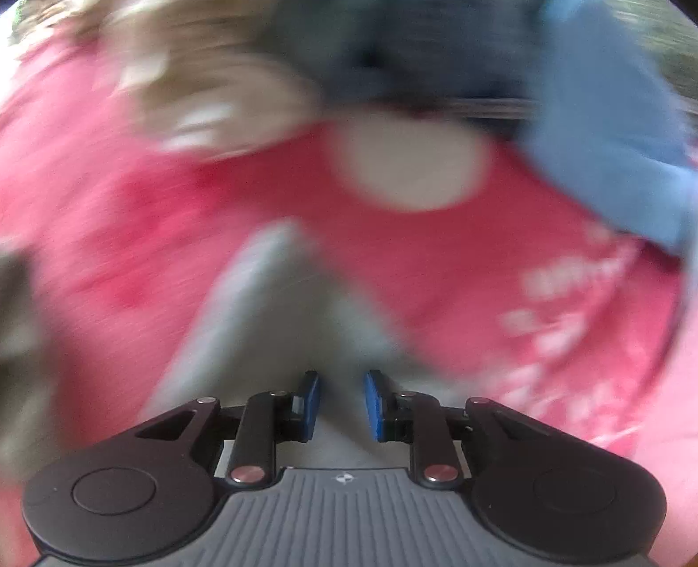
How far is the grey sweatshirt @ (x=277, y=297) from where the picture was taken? About 0.157 m.
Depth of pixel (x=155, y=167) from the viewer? 0.172 m.
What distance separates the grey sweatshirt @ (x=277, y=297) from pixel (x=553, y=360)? ~0.153 m
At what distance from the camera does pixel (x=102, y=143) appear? The camera is 0.178 m from pixel (x=102, y=143).
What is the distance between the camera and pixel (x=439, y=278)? 0.165 m.
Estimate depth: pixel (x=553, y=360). Maybe 0.157 m.
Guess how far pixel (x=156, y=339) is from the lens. I'd say 0.150 m.
